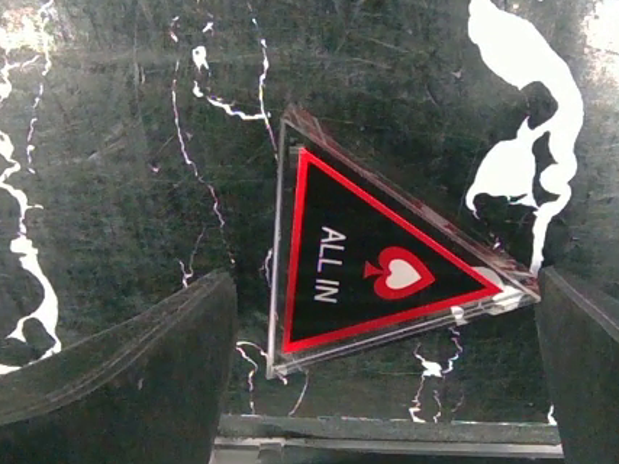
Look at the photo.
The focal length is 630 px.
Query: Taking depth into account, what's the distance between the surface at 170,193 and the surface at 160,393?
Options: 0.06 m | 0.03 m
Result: 0.06 m
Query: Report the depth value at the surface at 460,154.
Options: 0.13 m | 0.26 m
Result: 0.13 m
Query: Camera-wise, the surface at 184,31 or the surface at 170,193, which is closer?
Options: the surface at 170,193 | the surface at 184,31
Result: the surface at 184,31
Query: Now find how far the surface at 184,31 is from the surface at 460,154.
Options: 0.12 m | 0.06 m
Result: 0.06 m
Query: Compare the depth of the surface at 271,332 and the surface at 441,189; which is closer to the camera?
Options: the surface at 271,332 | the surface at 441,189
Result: the surface at 441,189
